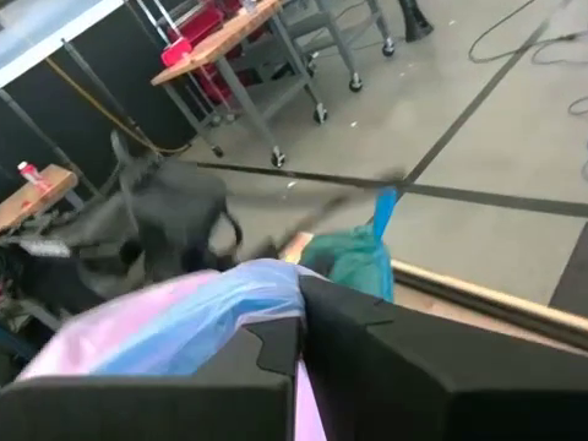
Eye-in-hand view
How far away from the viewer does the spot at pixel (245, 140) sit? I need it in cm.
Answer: 405.9 cm.
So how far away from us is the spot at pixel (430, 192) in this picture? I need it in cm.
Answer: 206.6 cm.
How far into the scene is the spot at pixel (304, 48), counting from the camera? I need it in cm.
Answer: 368.7 cm.
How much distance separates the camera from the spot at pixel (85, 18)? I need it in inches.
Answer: 156.0 in.
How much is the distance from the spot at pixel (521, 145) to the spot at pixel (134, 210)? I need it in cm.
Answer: 211.9 cm.
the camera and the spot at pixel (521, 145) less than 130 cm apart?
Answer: No.
